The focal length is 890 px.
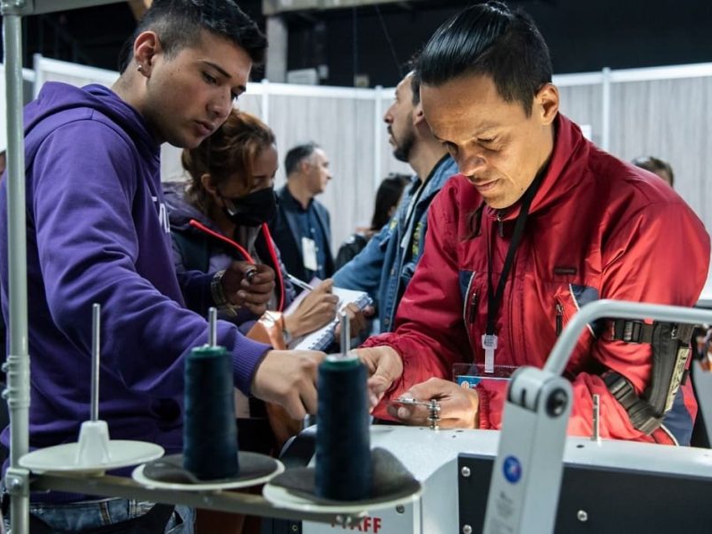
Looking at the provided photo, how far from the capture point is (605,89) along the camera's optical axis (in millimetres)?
5618

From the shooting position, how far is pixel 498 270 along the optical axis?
156 centimetres

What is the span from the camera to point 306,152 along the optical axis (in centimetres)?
479

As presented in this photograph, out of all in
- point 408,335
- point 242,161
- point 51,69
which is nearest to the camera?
point 408,335

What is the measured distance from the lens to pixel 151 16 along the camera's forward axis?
155 cm

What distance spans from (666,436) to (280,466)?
74 centimetres

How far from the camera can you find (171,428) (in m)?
1.44

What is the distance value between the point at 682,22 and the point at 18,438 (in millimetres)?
5932

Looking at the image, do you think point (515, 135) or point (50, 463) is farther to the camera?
point (515, 135)

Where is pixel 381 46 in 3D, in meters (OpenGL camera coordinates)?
(0.19, 1.63, -6.58)

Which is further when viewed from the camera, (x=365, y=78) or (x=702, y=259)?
(x=365, y=78)

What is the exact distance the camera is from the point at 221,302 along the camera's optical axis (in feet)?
6.36

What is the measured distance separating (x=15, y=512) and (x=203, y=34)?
2.68ft

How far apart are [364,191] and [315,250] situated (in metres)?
1.78

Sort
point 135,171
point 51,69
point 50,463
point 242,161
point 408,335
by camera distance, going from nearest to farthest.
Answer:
point 50,463 < point 135,171 < point 408,335 < point 242,161 < point 51,69

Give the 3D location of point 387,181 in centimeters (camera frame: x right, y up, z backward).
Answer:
(15, 41, -429)

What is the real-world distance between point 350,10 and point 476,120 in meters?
5.27

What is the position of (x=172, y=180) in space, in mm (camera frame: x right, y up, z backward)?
(-531, 250, -2590)

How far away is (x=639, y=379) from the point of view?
53.4 inches

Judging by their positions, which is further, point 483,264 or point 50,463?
point 483,264

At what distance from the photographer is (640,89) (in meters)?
5.56

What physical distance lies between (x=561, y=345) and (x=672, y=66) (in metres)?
5.43

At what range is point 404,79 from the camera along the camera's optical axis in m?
2.73
